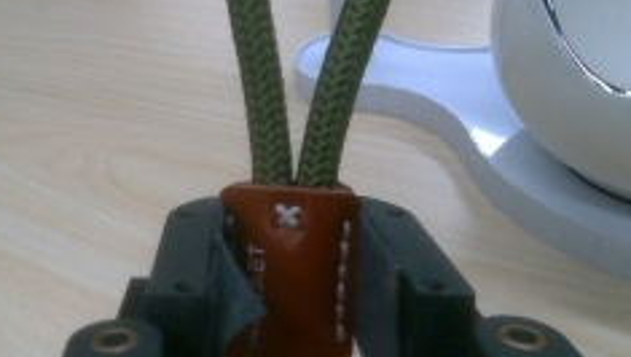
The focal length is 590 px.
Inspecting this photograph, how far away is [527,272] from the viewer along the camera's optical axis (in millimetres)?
216

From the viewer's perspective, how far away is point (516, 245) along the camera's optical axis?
225 mm

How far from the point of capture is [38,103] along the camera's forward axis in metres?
0.321

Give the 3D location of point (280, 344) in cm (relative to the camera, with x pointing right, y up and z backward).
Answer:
(-0.6, -2.6, -8.9)

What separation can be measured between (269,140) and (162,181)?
18.9 cm

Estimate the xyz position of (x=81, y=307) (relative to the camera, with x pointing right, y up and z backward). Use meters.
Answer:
(-0.088, -0.048, -0.207)

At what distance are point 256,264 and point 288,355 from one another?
1.7 centimetres

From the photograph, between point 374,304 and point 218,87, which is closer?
point 374,304

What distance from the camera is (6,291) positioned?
0.214 metres

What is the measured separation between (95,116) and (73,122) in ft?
0.040

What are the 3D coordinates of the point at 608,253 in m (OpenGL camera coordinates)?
(0.097, -0.026, -0.211)

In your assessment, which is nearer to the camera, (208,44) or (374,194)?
(374,194)

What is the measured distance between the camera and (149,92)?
0.323m

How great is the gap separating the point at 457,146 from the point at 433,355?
200 millimetres

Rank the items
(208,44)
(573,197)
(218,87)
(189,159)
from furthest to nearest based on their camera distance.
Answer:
(208,44), (218,87), (189,159), (573,197)

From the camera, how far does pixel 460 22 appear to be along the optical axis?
0.365m

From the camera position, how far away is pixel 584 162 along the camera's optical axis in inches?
7.91

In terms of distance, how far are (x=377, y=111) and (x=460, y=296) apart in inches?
9.01

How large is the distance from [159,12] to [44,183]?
0.188 meters

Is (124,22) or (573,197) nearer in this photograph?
(573,197)

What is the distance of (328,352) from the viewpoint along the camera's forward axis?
0.292 ft

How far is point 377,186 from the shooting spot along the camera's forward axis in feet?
0.832

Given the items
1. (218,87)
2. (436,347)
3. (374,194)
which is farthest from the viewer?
(218,87)
